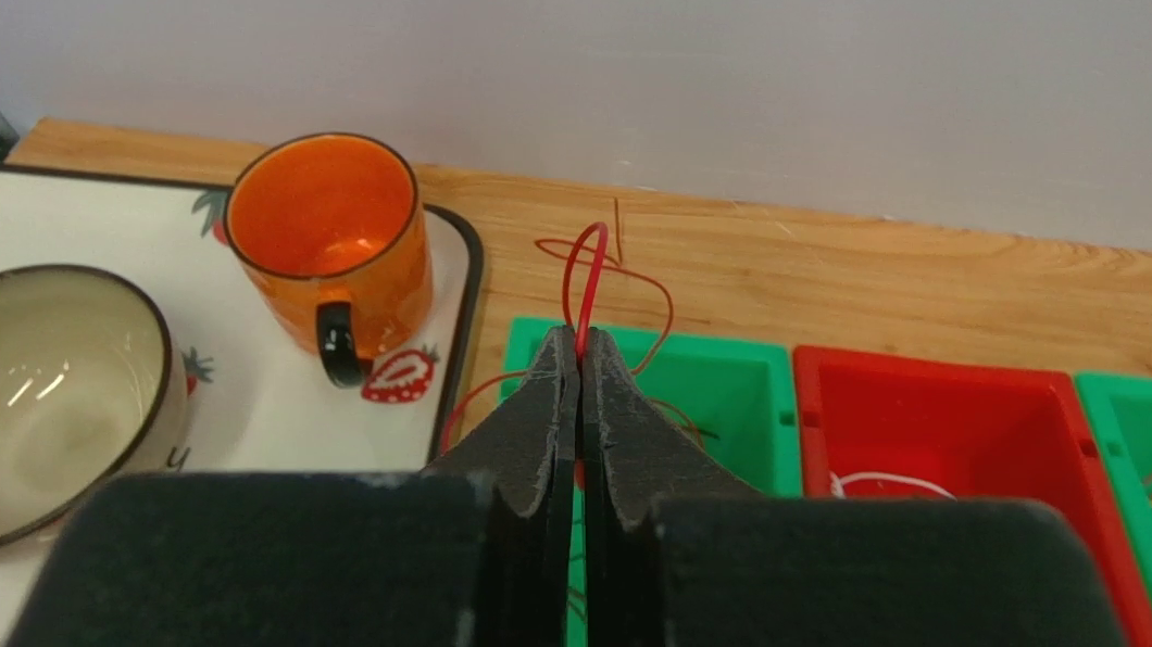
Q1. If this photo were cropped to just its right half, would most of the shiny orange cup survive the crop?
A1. no

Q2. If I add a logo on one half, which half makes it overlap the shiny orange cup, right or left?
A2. left

